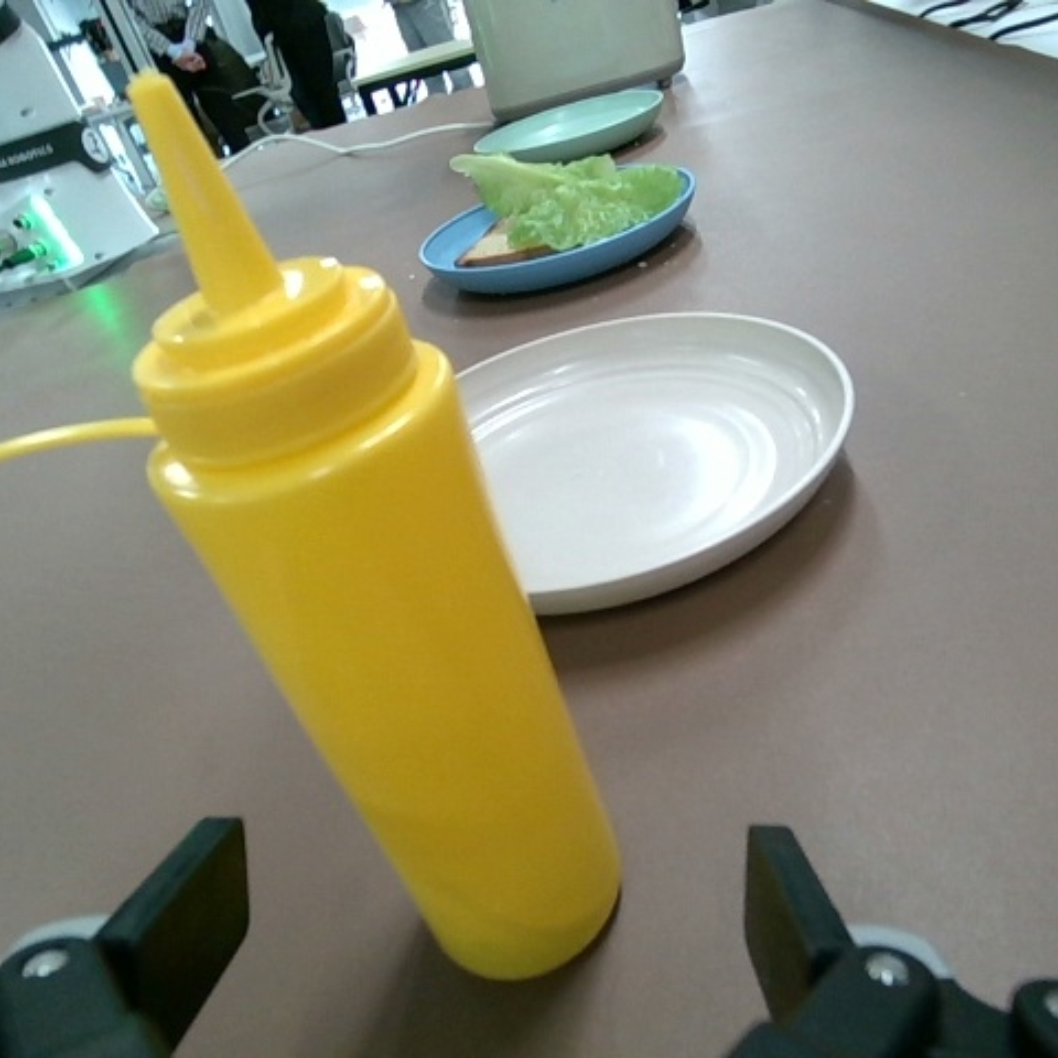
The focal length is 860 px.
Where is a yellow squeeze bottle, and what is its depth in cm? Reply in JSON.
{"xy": [314, 463], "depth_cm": 11.4}
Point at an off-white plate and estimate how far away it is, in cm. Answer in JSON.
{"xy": [651, 446], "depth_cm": 34.8}
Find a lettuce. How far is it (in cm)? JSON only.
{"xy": [578, 203], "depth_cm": 55.0}
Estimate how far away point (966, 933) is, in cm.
17.4
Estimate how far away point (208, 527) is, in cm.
11.9
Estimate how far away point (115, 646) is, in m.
0.341
